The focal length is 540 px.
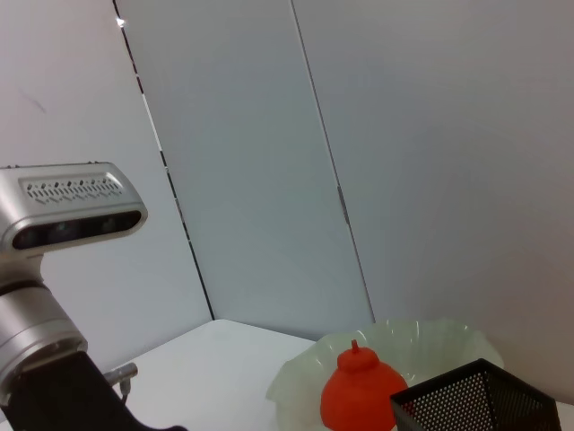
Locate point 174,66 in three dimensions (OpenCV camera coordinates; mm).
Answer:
(-183, -230, 841)

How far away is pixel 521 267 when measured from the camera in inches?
19.22

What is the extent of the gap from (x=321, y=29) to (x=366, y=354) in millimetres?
343

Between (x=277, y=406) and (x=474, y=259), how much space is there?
0.235 m

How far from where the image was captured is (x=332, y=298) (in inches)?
28.28

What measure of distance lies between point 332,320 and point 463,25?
0.413m

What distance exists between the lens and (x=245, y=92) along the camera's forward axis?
2.388ft

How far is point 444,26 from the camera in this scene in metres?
0.479

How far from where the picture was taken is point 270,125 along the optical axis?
707 mm

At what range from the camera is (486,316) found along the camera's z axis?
1.753ft

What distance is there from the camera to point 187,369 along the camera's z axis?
782 millimetres

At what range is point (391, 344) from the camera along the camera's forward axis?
0.598 metres

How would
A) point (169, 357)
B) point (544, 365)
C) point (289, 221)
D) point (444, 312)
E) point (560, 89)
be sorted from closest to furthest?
point (560, 89)
point (544, 365)
point (444, 312)
point (289, 221)
point (169, 357)

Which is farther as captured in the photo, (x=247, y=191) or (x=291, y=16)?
(x=247, y=191)

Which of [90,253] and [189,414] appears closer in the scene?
[189,414]

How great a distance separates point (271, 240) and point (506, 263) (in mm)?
365

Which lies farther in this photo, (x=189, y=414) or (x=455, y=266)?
(x=189, y=414)

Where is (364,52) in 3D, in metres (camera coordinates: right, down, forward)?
(0.073, -0.167, 0.555)

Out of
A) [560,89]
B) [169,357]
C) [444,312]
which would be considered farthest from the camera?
[169,357]

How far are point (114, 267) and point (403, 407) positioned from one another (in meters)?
0.654

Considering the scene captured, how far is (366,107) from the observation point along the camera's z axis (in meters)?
0.574

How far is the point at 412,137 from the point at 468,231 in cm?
10.6

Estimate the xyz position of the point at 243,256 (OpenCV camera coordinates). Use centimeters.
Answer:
(-7.8, 6.3, 85.7)
